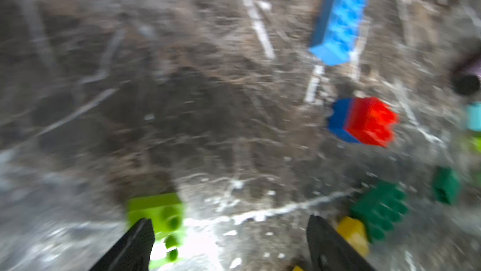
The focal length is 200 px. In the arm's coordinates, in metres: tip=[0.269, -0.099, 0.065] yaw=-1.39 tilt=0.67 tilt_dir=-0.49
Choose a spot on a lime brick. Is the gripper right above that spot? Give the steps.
Lime brick: pixel (157, 211)
Spot straight below the gripper: (194, 191)
Error right in the image ~ -0.028 m
Error up in the image ~ -0.001 m
Image right, in the arm's axes = (cos(yaw), sin(yaw)) = (cos(-1.39), sin(-1.39)) = (0.180, -0.984)
Image up, in the arm's axes = (-sin(yaw), cos(yaw)) = (0.984, 0.180)
Move = error right * image right + error up * image up = -0.028 * (0.180, -0.984) + (-0.001) * (0.984, 0.180) = (-0.006, 0.027) m
Target = tip + move = (0.269, -0.099) + (-0.006, 0.027) = (0.263, -0.072) m
Length of the move = sqrt((-0.006)**2 + 0.027**2) = 0.028 m
Lined up (within 0.02 m)? 0.028 >= 0.02, so no
